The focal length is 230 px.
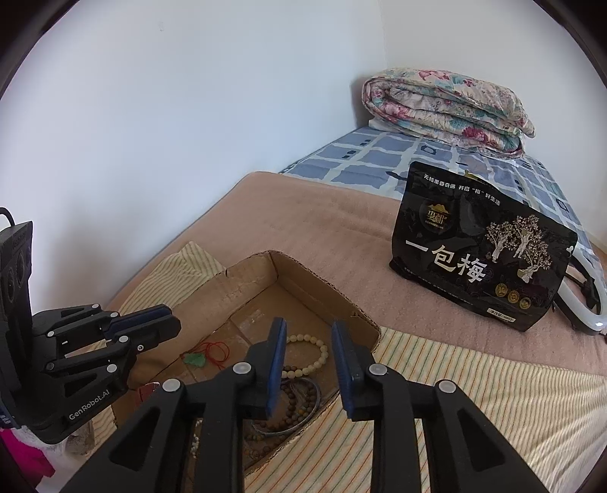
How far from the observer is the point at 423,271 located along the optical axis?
272 millimetres

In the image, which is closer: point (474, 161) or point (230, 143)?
point (230, 143)

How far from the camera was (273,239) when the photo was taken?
1.253 ft

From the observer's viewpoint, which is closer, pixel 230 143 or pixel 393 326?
pixel 393 326

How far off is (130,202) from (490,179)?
921mm

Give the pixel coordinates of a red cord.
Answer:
[214, 350]

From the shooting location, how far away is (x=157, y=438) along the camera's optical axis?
0.132 ft

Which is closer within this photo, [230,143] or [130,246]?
[130,246]

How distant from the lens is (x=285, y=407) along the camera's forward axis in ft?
0.643

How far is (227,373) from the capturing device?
0.073 metres

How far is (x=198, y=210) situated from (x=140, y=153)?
190 mm

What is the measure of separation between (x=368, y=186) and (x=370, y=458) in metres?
0.493

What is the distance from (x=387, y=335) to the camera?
0.793ft

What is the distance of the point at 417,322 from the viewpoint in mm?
249

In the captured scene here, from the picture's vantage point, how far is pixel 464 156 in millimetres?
635

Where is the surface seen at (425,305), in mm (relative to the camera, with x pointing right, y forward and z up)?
(150, 263, -53)

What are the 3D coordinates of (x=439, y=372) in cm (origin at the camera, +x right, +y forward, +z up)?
(14.3, 19.9, -11.6)

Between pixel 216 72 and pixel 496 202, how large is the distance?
53.8 cm

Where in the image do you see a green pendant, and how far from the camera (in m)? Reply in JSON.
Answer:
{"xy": [195, 359], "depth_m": 0.237}
